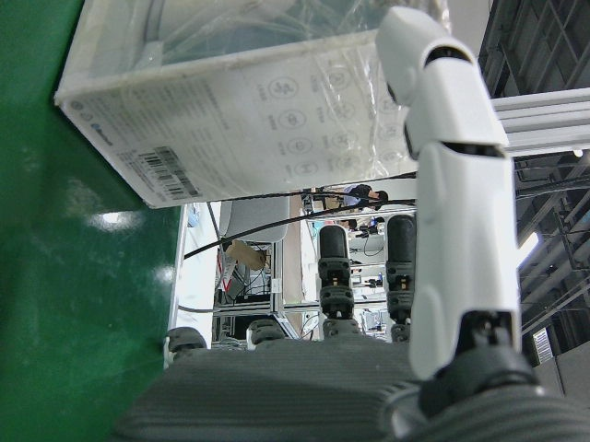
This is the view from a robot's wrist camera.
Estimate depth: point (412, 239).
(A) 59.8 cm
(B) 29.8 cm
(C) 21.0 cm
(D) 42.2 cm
(C)
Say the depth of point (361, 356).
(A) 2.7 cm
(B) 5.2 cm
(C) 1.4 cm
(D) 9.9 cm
(D)
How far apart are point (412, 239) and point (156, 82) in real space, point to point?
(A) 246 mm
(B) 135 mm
(B)
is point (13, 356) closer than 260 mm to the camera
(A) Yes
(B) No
(A)
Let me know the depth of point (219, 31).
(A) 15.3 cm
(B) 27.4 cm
(A)
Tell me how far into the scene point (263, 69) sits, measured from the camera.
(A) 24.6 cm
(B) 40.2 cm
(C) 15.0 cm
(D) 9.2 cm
(C)
